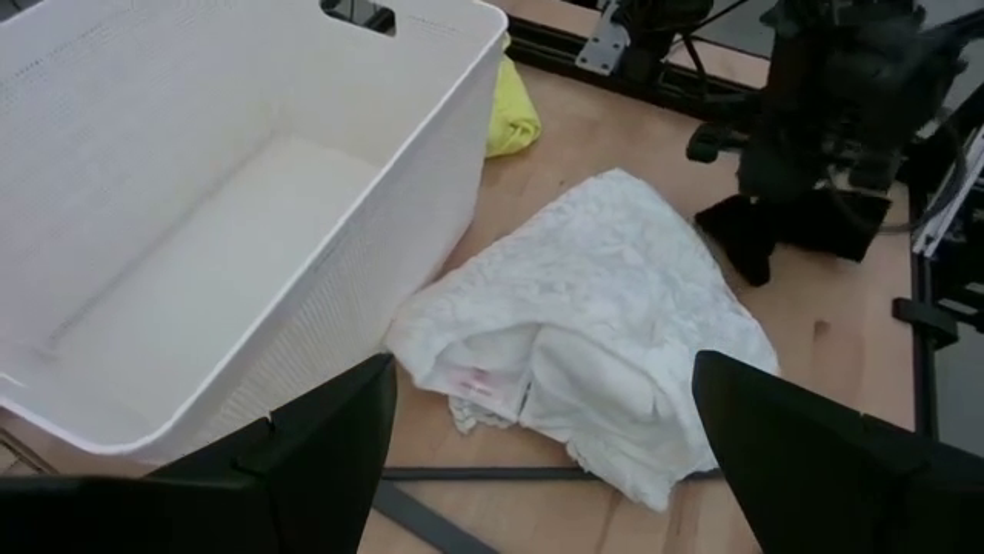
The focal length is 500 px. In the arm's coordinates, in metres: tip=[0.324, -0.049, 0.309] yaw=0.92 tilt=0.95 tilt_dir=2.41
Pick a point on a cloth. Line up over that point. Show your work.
Cloth: at (555, 336)
Going straight down, the gripper lands at: (465, 544)
Offset right in the picture ≈ 0.058 m
Offset up in the picture ≈ 0.130 m
Picture right, in the arm's axes = (cos(yaw), sin(yaw)) = (cos(0.92), sin(0.92)) = (0.606, 0.796)
Picture up, in the arm's axes = (-sin(yaw), cos(yaw)) = (-0.796, 0.606)
Move = offset right × picture right + offset up × picture up = 0.058 × (0.606, 0.796) + 0.130 × (-0.796, 0.606) = (-0.068, 0.125) m
New position = tip + move = (0.324, -0.049) + (-0.068, 0.125) = (0.256, 0.076) m
Length of the move = √((-0.068)² + 0.125²) = 0.142 m
Lined up already (within 0.02 m)? 0.142 ≥ 0.02, so no
